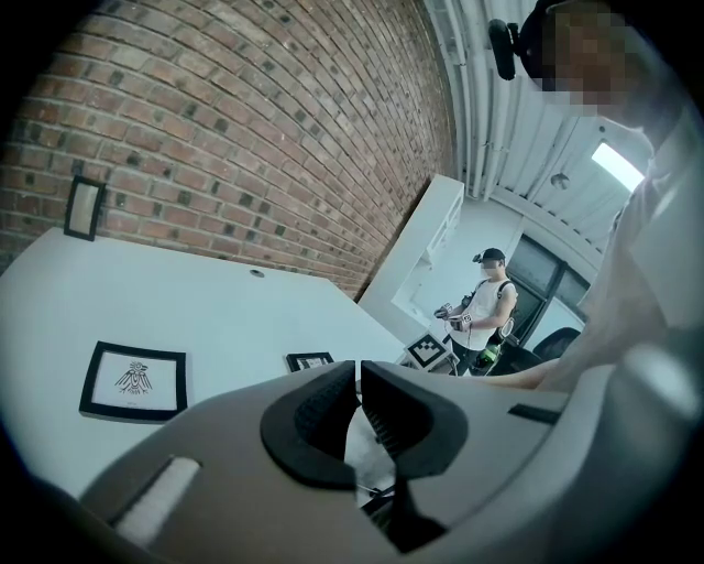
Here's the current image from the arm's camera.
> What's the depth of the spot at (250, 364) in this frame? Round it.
27 cm or so.
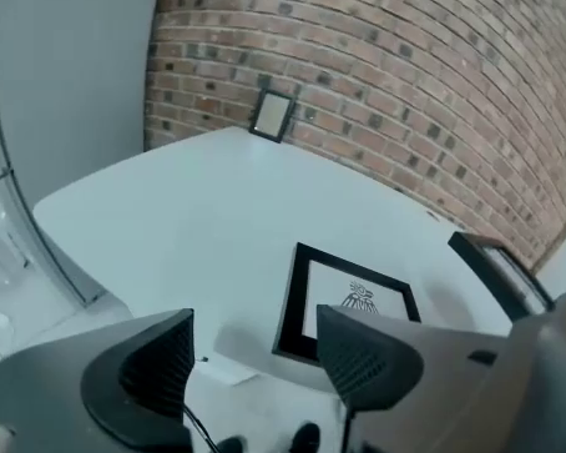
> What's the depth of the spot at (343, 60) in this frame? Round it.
43 cm or so.
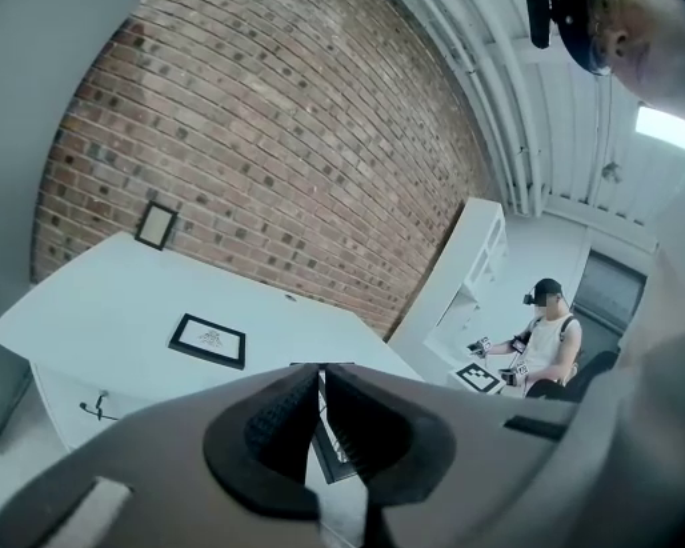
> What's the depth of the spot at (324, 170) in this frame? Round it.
83 cm or so.
